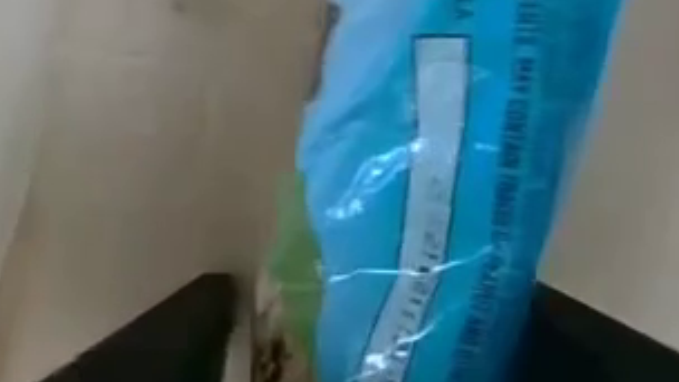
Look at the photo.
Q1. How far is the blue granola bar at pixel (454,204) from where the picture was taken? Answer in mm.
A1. 82 mm

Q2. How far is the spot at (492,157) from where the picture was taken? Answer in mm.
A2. 82 mm

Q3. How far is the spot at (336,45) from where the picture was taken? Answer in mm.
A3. 78 mm

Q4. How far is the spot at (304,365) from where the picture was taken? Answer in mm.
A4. 83 mm

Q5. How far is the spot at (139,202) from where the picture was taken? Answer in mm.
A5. 102 mm

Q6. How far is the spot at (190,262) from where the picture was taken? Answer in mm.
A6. 104 mm

